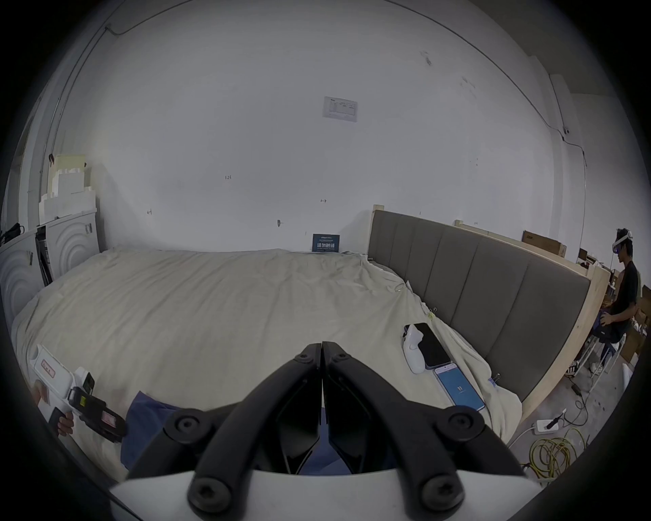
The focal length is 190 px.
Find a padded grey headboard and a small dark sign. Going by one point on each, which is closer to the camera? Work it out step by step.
Padded grey headboard: at (489, 292), depth ≈ 36.0 cm
Small dark sign: at (322, 243), depth ≈ 126.3 cm
Compare the depths: 36.0 < 126.3
Answer: padded grey headboard
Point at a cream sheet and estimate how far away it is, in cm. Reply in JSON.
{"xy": [184, 328], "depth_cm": 41.4}
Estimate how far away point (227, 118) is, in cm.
88.6
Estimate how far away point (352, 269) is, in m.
0.923
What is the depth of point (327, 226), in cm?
123.5
